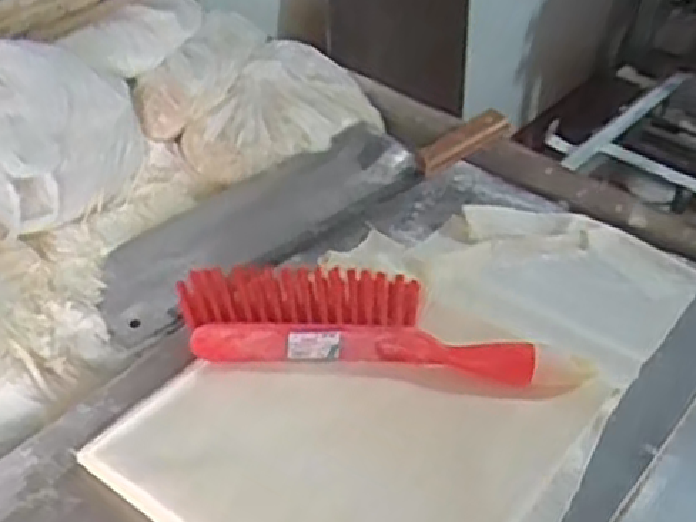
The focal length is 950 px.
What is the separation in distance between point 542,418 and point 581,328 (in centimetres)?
14.2

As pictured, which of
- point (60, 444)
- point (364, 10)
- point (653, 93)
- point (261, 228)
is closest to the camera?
point (60, 444)

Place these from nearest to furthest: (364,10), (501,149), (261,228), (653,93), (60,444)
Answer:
(60,444), (261,228), (501,149), (364,10), (653,93)

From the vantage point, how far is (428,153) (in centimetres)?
96.7

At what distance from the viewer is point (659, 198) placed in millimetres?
2689

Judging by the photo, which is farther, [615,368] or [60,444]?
[615,368]

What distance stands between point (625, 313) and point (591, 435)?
17.9 centimetres

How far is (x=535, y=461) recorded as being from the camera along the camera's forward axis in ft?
2.29

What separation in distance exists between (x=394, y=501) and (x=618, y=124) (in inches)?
79.66

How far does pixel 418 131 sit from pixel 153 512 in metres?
0.55

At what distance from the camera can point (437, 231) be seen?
0.93 metres

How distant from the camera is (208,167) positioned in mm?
939

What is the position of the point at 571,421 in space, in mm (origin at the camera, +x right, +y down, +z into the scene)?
(171, 123, 726)

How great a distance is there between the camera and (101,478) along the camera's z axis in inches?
25.62

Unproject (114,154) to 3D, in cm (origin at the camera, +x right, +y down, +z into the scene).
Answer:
(-21.9, -10.0, 89.6)

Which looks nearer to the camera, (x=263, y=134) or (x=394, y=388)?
(x=394, y=388)

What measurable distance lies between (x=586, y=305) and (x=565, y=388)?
0.14 m

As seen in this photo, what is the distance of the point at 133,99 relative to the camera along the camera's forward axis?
0.94m

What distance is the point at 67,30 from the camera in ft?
3.02

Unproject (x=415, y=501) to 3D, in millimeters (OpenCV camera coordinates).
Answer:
(47, 165, 654)

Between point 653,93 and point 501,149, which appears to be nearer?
point 501,149

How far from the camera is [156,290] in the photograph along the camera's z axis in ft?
2.67

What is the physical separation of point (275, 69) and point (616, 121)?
5.562 ft
